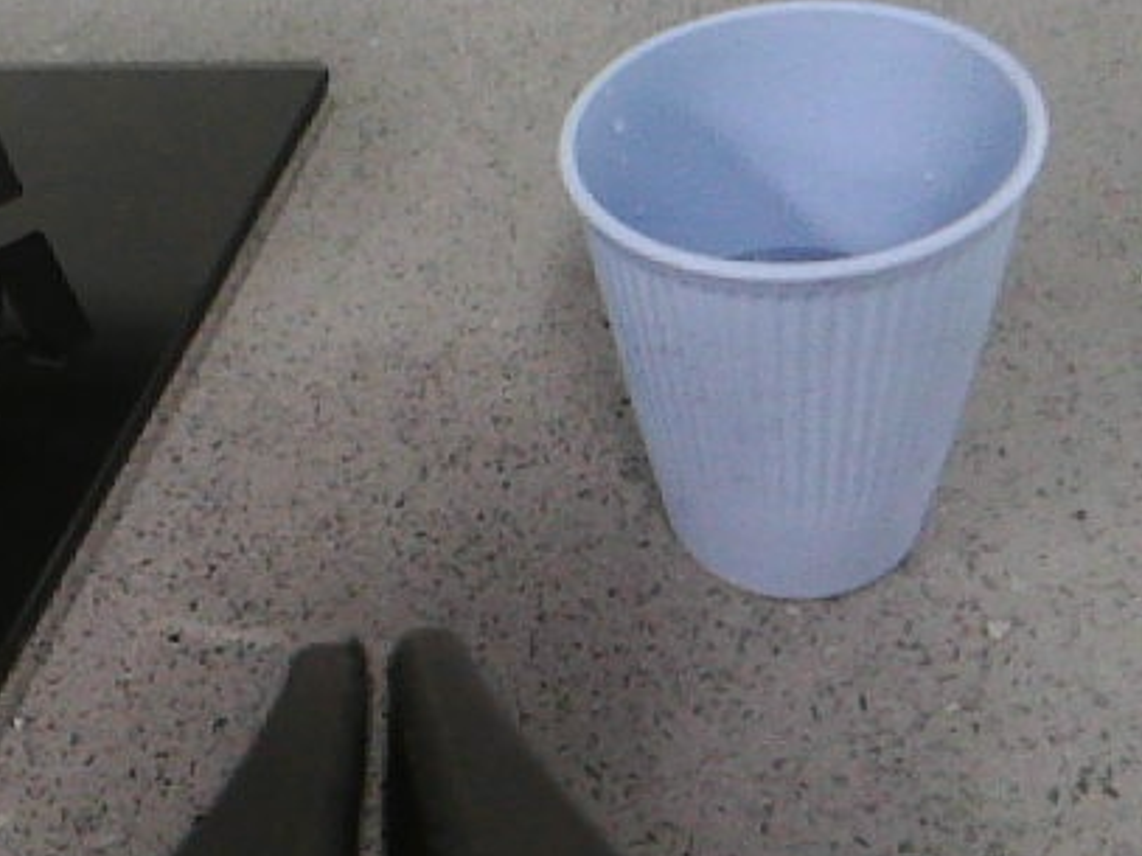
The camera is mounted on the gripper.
Question: Guess the length of the pale blue ribbed cup.
[A] 8 cm [B] 4 cm [C] 5 cm [D] 12 cm
Answer: [D] 12 cm

Question: How far should the jaws open to grab the pale blue ribbed cup?
[A] 7 cm [B] 14 cm [C] 2 cm [D] 4 cm
Answer: [A] 7 cm

Question: What's the camera depth reading for the pale blue ribbed cup?
[A] 18 cm [B] 29 cm
Answer: [B] 29 cm

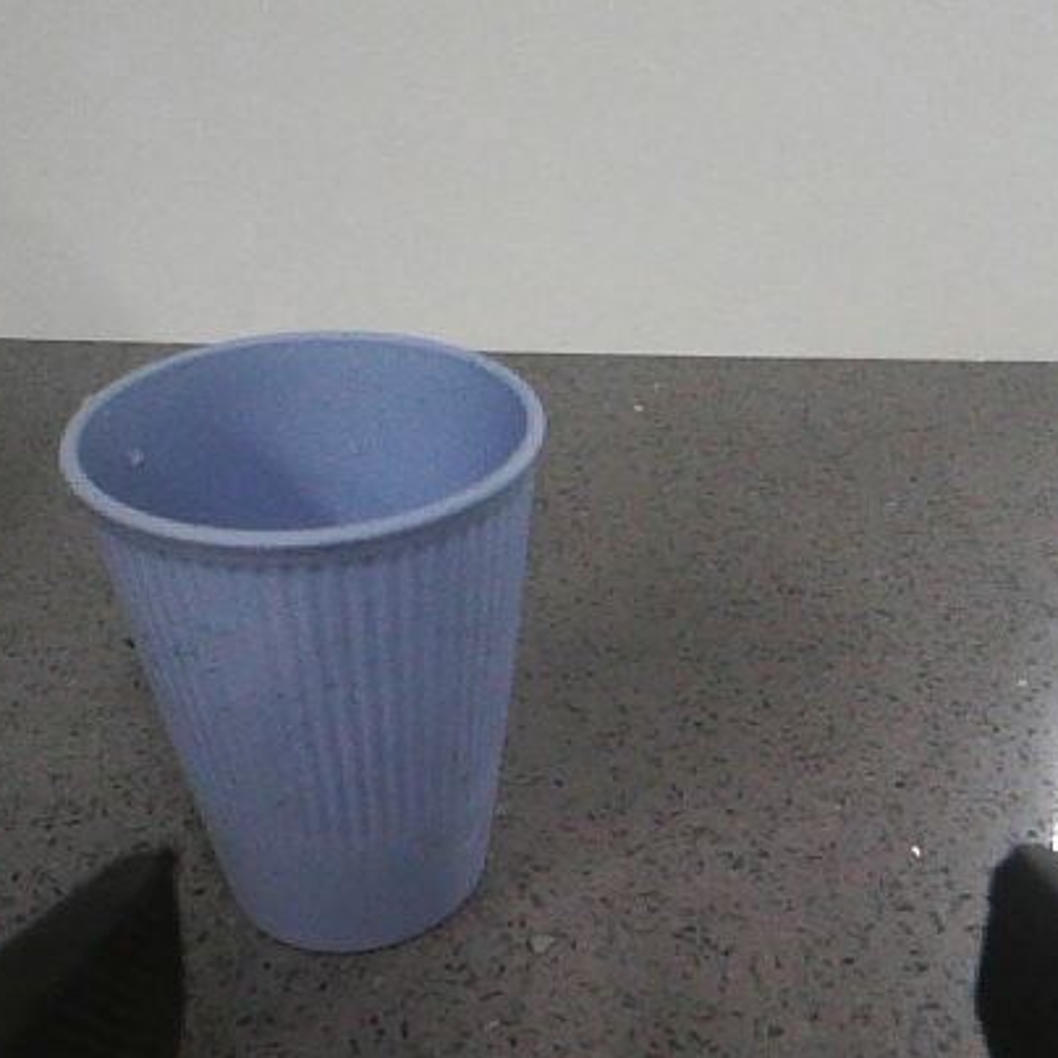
Question: What's the camera depth reading for the pale blue ribbed cup?
[A] 106 cm [B] 14 cm [C] 27 cm [D] 54 cm
Answer: [C] 27 cm

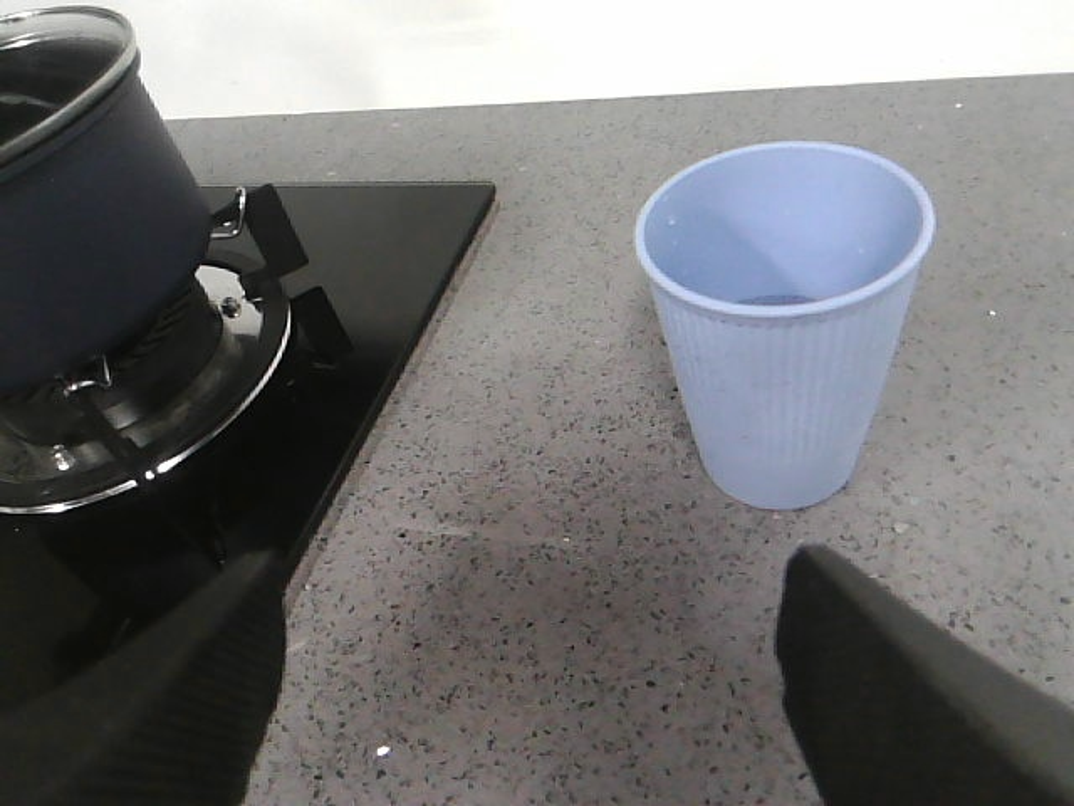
Question: What's the camera depth reading for the pale blue ribbed cup?
[A] 6 cm [B] 28 cm [C] 13 cm
Answer: [B] 28 cm

